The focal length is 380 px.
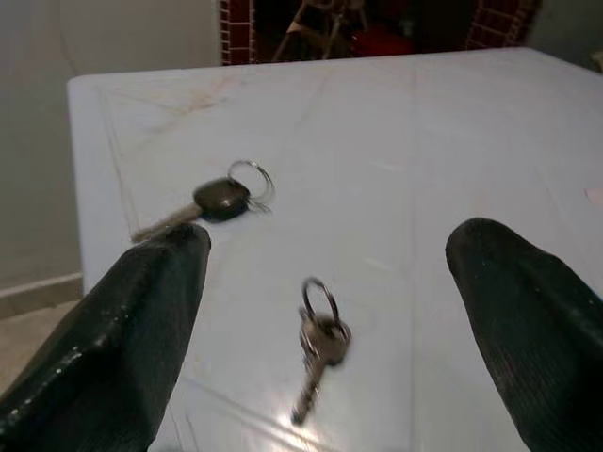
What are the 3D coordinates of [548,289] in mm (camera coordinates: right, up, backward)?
(43, -12, -66)

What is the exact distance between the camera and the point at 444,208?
280mm

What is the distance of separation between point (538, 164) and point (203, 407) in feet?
1.15

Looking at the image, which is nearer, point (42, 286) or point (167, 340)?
point (167, 340)

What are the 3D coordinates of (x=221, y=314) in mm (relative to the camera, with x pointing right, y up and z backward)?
(-39, -47, -189)

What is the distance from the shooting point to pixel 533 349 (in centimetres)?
6.8

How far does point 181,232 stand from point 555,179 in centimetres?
35.0

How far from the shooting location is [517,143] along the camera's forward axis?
38.4cm

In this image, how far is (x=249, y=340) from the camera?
0.18 meters

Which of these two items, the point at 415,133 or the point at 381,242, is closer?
the point at 381,242

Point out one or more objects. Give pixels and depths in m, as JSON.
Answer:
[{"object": "black-headed key", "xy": [211, 201], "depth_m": 0.244}, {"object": "silver key", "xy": [319, 347], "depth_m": 0.178}]

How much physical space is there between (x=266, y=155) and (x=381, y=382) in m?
0.20

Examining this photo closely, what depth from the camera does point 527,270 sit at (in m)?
0.07

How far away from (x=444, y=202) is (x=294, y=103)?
200 millimetres

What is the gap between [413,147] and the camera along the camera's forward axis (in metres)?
0.35

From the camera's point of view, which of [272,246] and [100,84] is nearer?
[272,246]

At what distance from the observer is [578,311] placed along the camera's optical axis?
0.201 feet

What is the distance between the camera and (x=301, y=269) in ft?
0.71
